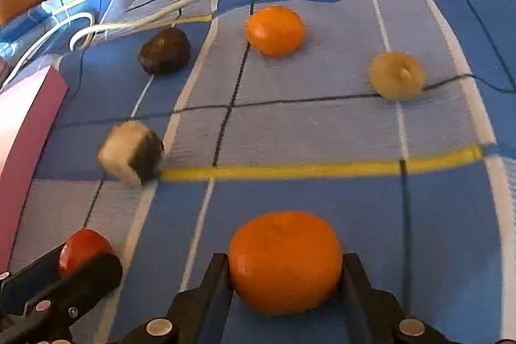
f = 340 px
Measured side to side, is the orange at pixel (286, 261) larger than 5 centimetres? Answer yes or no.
No

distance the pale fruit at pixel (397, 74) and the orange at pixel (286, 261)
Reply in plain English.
approx 10.6 centimetres

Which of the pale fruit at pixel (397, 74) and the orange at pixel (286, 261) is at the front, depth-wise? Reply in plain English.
The orange is closer.

